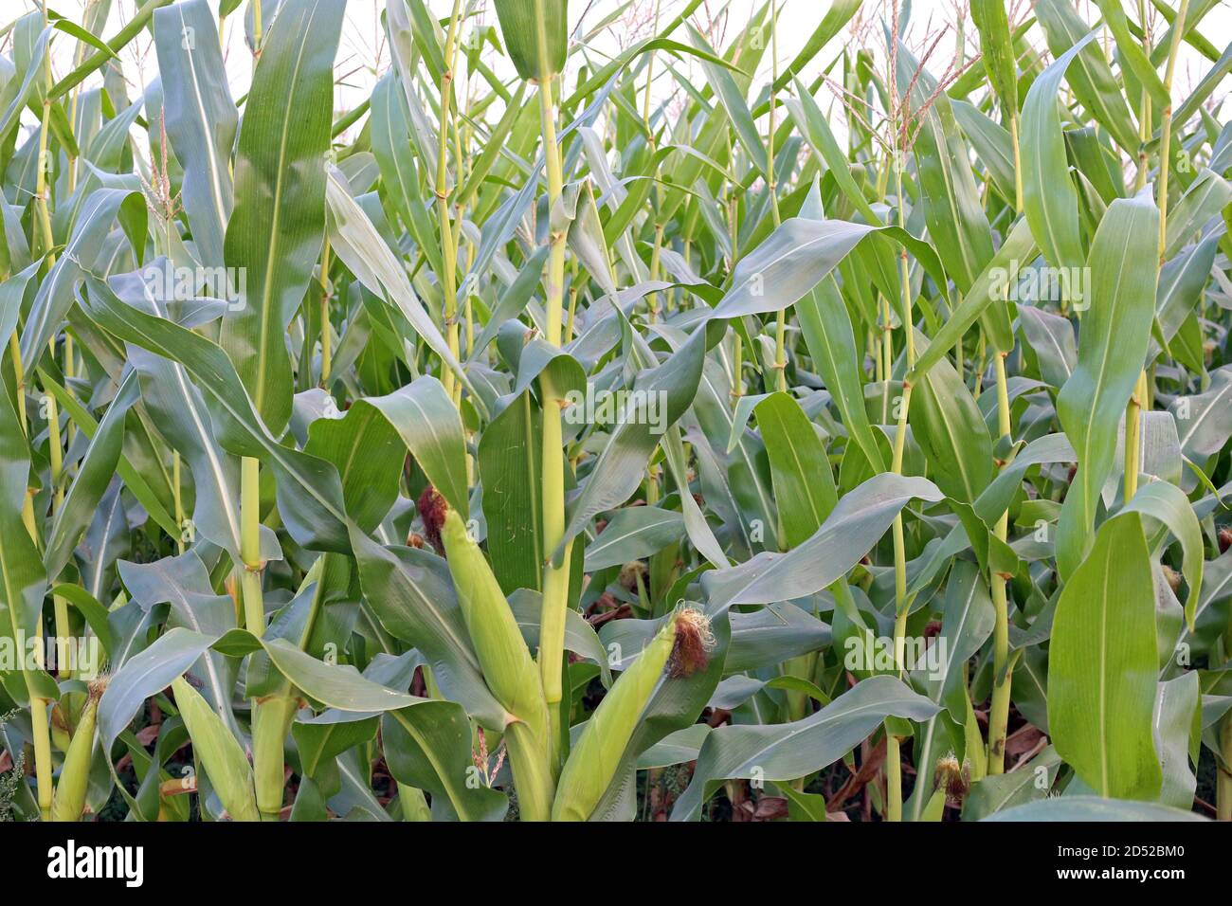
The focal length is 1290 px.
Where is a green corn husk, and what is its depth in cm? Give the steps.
Position in the image: (503, 667)
Edges: (451, 509), (547, 818)
Size in the image = sqrt((547 - 451)**2 + (818 - 509)**2) = 324 px
Physical size ~ 28.4 cm
Distance from the camera = focal length * physical size / size in the image = 1290 * 28.4 / 324 = 113.1 cm
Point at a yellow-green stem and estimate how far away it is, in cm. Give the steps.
Position in the image: (553, 423)
Edges: (541, 4), (553, 768)
Size in the image = sqrt((553 - 541)**2 + (768 - 4)**2) = 764 px
Physical size ~ 70.7 cm
Distance from the camera = focal length * physical size / size in the image = 1290 * 70.7 / 764 = 119.4 cm
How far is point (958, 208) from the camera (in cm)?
136.4
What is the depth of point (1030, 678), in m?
1.48
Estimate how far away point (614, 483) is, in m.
1.18
